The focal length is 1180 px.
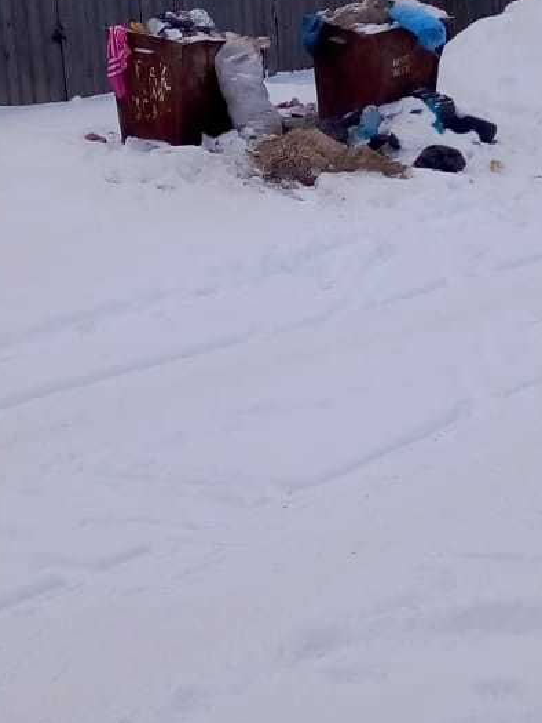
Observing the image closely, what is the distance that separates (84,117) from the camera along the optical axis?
36.9ft

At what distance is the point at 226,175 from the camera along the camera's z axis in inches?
327

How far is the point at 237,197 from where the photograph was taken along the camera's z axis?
7.85 meters

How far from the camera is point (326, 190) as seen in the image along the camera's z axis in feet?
26.1

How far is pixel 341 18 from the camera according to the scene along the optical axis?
30.1ft

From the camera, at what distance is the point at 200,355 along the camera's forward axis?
5.49 meters

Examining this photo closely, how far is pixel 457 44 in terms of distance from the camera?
11.9 meters

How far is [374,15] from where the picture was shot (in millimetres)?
9243
